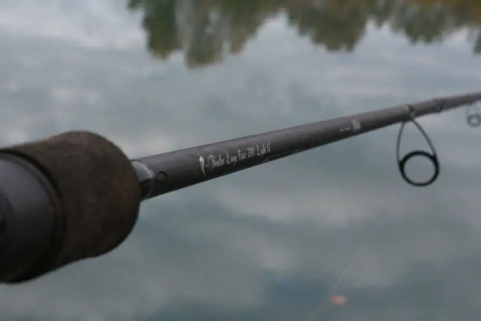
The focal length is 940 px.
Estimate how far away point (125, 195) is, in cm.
29.5
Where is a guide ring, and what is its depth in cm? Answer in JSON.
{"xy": [416, 154], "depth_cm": 51.7}
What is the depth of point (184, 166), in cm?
32.5
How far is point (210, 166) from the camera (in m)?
0.337
